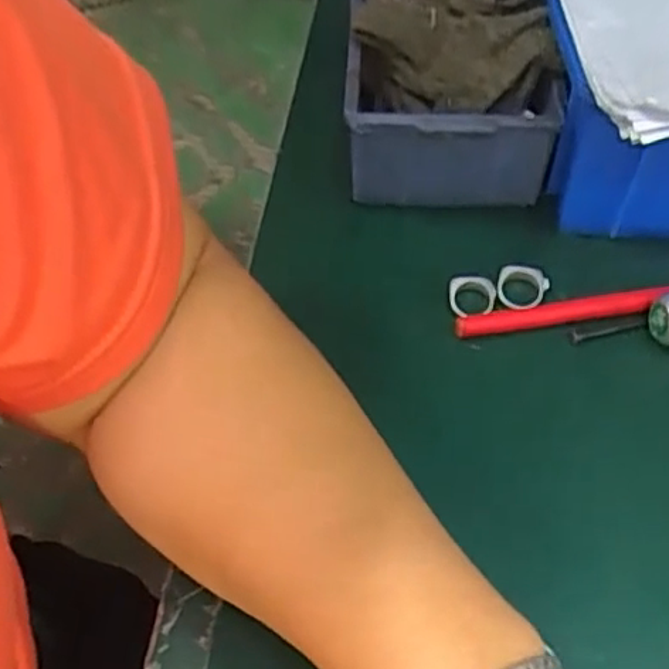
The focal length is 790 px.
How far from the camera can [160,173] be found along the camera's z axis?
9.98 inches

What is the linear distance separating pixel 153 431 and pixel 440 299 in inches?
6.28

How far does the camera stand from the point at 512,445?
0.316 metres

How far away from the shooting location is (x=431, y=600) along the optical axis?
0.206 m

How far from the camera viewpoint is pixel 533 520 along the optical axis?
29.6 centimetres

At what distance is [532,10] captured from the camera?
1.185 ft

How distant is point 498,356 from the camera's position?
1.113 feet

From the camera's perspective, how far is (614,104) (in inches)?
11.44

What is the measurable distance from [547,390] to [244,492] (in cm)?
15.4

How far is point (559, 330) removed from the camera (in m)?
0.346

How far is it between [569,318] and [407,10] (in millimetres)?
159

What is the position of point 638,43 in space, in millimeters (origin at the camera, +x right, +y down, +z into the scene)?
(116, -107, 319)

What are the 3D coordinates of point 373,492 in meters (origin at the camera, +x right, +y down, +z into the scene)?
(0.012, 0.048, 0.232)

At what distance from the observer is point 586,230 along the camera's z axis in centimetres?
37.7

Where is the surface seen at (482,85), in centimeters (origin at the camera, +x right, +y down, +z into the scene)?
(6.6, -10.6, 37.0)
